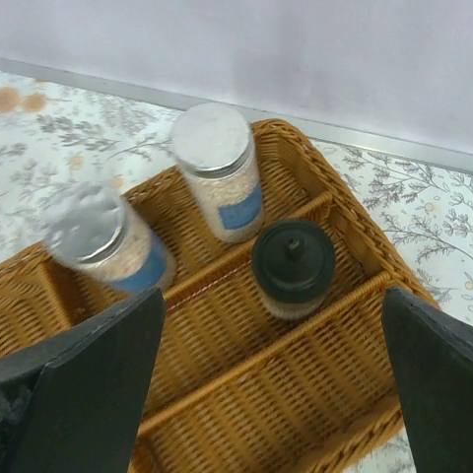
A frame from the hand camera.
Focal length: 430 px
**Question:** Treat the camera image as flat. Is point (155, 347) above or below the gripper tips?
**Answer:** below

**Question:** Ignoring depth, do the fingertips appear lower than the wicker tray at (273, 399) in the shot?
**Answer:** no

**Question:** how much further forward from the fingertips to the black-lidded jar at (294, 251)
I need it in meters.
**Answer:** 0.107

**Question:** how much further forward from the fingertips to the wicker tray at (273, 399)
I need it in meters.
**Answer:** 0.055

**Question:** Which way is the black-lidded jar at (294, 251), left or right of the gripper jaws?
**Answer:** right

